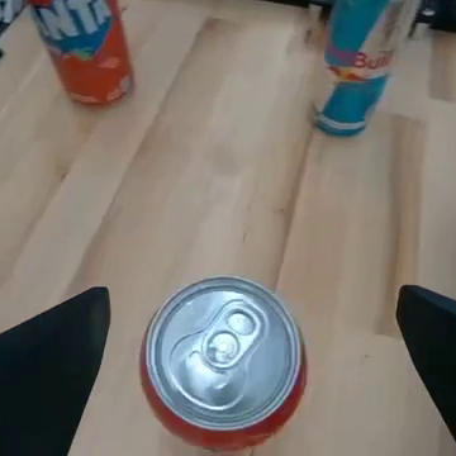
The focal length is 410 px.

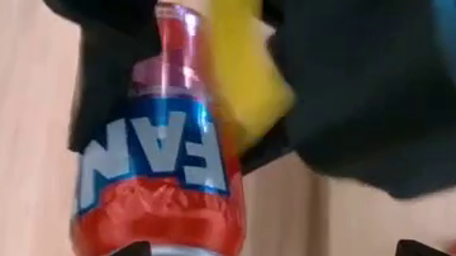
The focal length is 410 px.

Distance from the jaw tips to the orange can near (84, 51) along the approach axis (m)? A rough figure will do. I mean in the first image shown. 0.25
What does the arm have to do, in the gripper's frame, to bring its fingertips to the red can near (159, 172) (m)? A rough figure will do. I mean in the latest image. left 0.04 / up 0.01 / forward 0.03
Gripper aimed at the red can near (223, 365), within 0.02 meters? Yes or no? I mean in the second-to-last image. No
